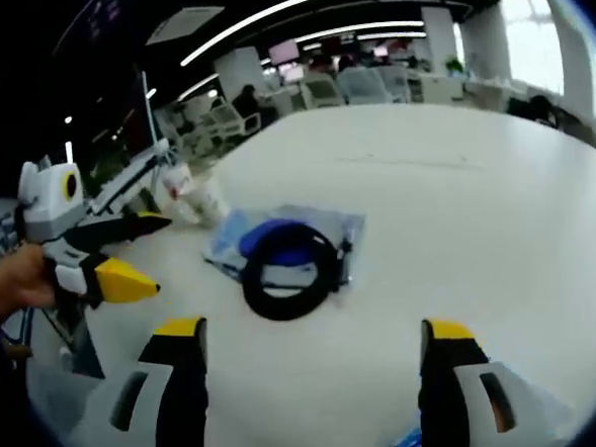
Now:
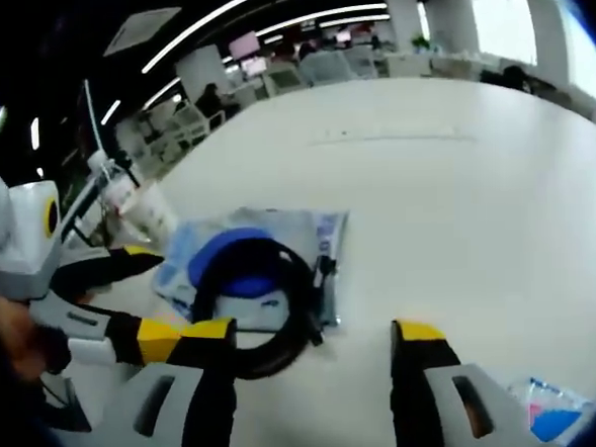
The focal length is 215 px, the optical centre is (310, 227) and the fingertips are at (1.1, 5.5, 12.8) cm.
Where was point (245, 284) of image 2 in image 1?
[285, 257]
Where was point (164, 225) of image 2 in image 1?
[218, 208]
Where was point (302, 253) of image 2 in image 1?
[330, 237]
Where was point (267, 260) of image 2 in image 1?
[304, 241]
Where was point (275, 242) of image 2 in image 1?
[311, 229]
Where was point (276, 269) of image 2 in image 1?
[310, 248]
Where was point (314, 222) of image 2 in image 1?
[340, 219]
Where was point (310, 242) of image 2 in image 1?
[336, 231]
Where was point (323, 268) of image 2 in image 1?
[344, 247]
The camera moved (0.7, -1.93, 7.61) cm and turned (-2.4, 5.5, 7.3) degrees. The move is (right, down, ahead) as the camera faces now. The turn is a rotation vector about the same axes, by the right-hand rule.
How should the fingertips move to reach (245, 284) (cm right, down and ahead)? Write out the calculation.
Match in image 1: (285, 257)
Lens distortion: too large to triangulate
Depth ≈ 16.7 cm
Right of the camera ≈ -5.4 cm
Down from the camera ≈ 4.7 cm
Offset = (right, down, depth) - fingertips = (-5.4, 4.7, 16.7) - (1.1, 5.5, 12.8) = (-6.5, -0.8, 3.9) cm
Would closing now pinch that exact spot? no
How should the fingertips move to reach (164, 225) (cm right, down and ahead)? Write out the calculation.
Match in image 1: (218, 208)
Lens distortion: too large to triangulate
Depth ≈ 24.8 cm
Right of the camera ≈ -20.3 cm
Down from the camera ≈ -0.3 cm
Offset = (right, down, depth) - fingertips = (-20.3, -0.3, 24.8) - (1.1, 5.5, 12.8) = (-21.4, -5.8, 12.0) cm
Would closing now pinch that exact spot? no
